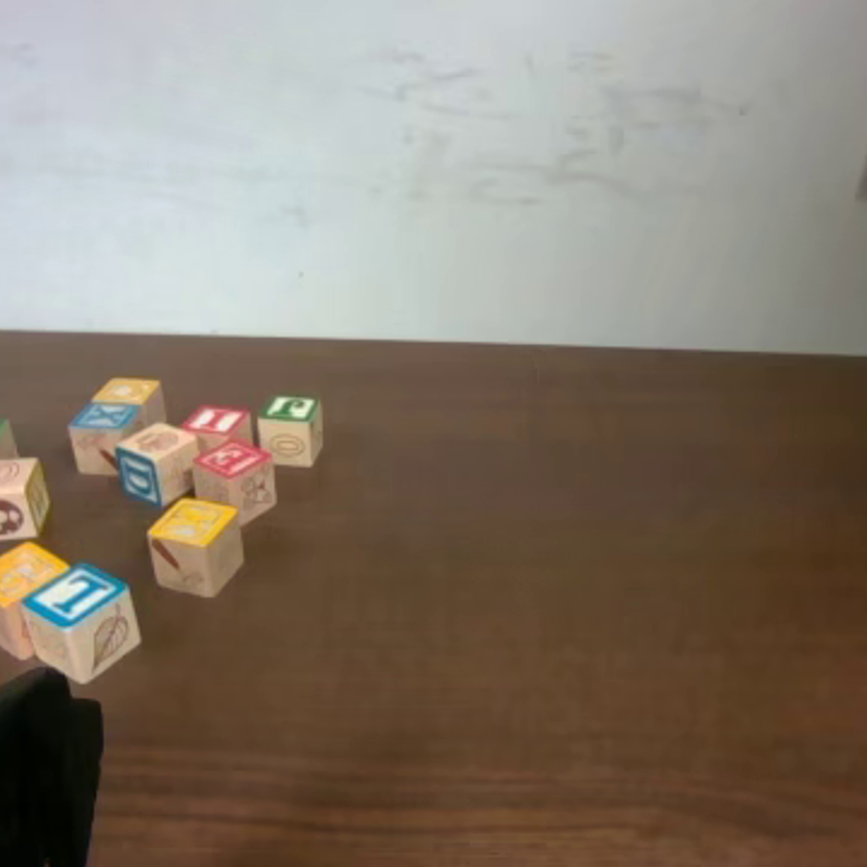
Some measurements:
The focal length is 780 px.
The true width of the blue-faced cube at (80, 622) is 4.3 centimetres.
The width of the green-faced cube at (290, 422) is 3.5 centimetres.
Comparing the blue-faced cube at (80, 622) and the red-faced cube at (232, 470), the smaller distance from the camera belongs to the blue-faced cube.
Seen from the camera, the green-faced cube at (290, 422) lies at a depth of 44.3 centimetres.
